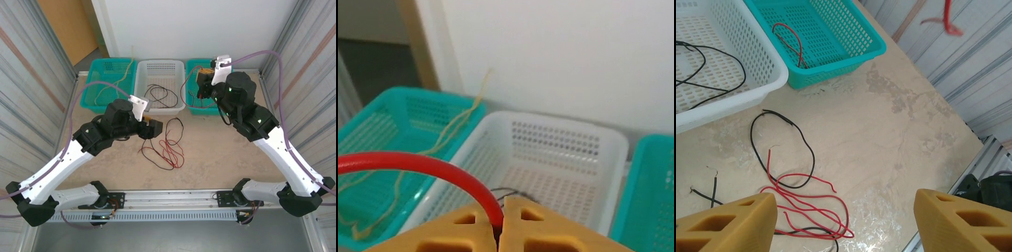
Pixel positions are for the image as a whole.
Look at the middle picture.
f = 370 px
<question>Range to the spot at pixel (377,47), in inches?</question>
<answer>118.1 inches.</answer>
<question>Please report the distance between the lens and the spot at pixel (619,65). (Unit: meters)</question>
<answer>0.644 meters.</answer>
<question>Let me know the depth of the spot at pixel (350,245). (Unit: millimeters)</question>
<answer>526 millimeters.</answer>
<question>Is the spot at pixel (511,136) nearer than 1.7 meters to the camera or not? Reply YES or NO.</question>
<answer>YES.</answer>
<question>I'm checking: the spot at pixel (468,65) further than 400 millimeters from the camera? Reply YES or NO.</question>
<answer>YES.</answer>
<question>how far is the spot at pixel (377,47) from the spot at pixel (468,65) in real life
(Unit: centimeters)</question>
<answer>246.0 centimeters.</answer>
